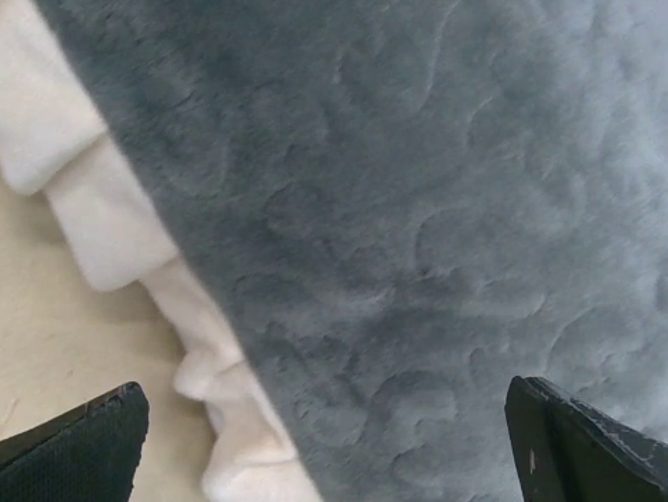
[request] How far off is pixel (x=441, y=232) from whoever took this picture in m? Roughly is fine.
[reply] 0.18
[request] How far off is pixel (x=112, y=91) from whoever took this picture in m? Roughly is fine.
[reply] 0.18
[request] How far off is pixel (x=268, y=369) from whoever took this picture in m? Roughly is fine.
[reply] 0.20
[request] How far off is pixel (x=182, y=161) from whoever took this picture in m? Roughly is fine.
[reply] 0.19
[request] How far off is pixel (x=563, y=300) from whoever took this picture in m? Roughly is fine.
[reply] 0.20
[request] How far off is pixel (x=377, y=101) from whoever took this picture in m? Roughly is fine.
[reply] 0.17
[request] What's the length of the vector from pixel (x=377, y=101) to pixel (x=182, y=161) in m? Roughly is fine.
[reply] 0.06
